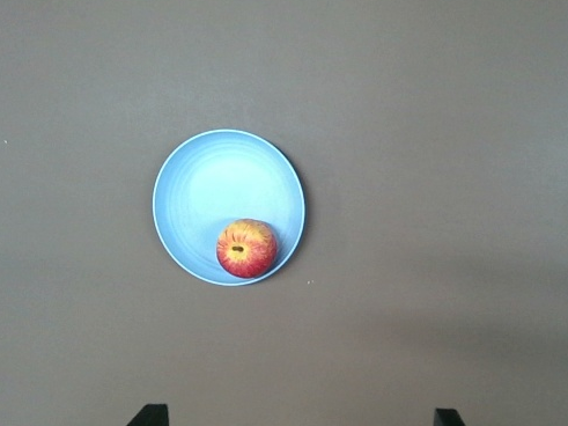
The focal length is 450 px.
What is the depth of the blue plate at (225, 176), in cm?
58.1
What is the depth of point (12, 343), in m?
0.657
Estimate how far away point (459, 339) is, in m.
0.609
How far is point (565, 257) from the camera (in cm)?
58.0
